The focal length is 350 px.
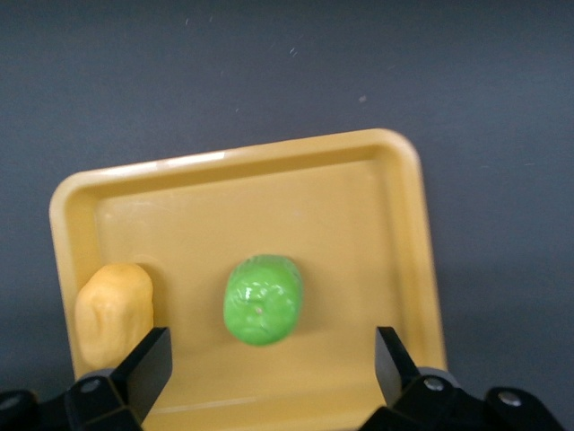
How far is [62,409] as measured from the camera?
101mm

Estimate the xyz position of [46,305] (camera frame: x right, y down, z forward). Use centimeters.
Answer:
(-23.3, 8.5, 33.0)

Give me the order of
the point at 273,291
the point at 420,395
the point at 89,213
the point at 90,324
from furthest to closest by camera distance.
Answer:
the point at 89,213 → the point at 90,324 → the point at 273,291 → the point at 420,395

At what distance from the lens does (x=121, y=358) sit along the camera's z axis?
0.919ft

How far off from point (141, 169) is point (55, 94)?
124 mm

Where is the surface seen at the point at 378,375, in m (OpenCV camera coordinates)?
(0.037, 0.065, 0.141)

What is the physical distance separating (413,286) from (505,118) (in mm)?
182

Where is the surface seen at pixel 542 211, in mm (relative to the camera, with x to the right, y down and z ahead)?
(241, -5, 327)

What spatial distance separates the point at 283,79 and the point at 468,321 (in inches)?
11.36

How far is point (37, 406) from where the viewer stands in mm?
101

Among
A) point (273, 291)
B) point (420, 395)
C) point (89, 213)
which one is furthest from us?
point (89, 213)

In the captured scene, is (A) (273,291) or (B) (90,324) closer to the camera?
(A) (273,291)

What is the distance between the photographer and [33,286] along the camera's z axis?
1.082 feet

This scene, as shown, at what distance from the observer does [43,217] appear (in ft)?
1.08

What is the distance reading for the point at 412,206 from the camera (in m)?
0.30

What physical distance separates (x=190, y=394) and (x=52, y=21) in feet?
1.24

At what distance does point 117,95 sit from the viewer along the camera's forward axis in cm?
32.6

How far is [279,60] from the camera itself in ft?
1.07

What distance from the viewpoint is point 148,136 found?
1.073 ft

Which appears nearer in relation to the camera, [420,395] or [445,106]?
[420,395]

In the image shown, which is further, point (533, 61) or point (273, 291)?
point (533, 61)

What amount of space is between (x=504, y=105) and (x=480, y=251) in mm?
140

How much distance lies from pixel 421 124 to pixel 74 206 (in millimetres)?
324
